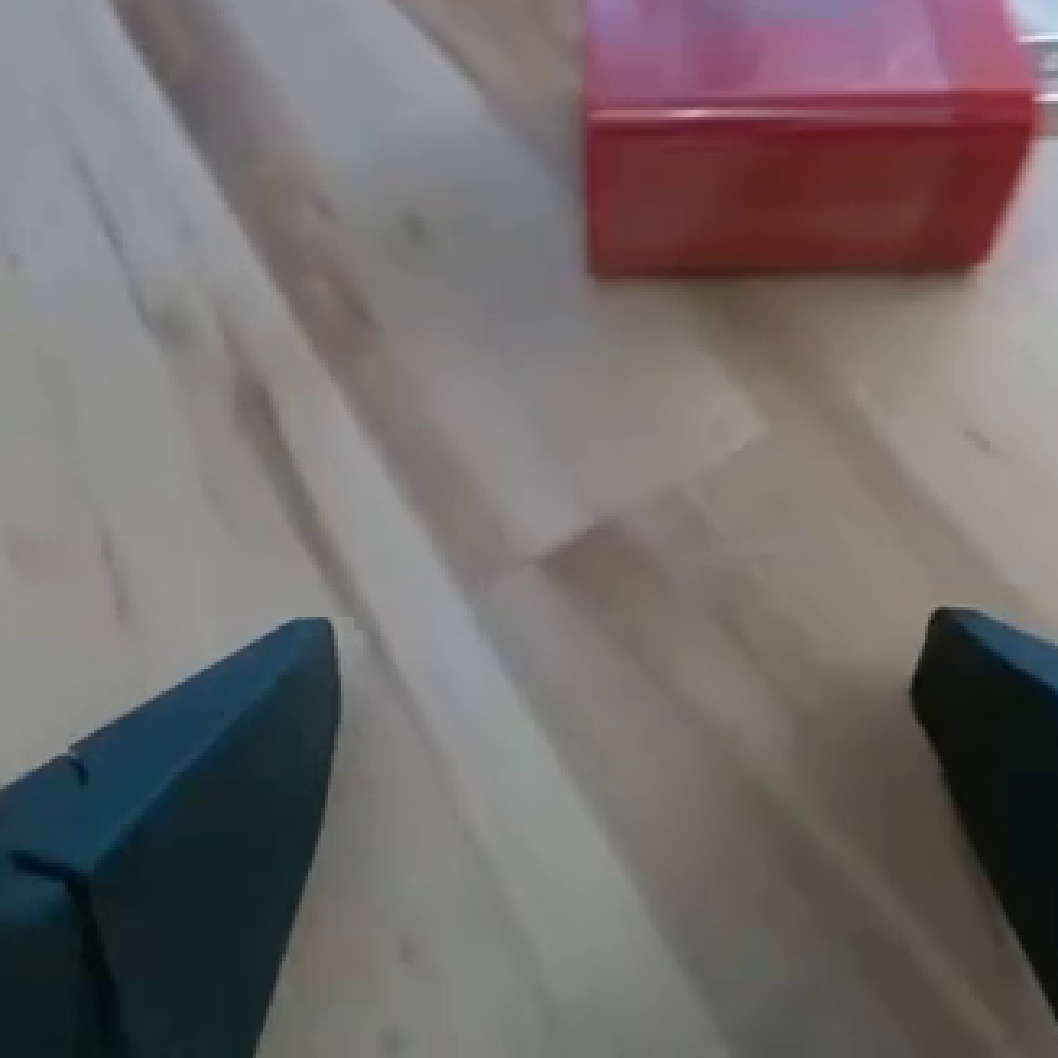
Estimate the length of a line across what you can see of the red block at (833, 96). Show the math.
True size ≈ 4.9 cm
Edges: (585, 99), (1033, 94)
Size in the image = √((1033 - 585)² + (99 - 94)²) = 448 px
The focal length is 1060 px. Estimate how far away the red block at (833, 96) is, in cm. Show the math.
Depth = focal length · true size / size in the image = 1060 · 4.9 / 448 = 11.6 cm
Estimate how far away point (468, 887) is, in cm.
10.0
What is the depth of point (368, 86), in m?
0.156
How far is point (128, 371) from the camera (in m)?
0.130
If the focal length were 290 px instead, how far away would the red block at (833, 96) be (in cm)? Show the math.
Depth = focal length · true size / size in the image = 290 · 4.9 / 448 = 3.2 cm
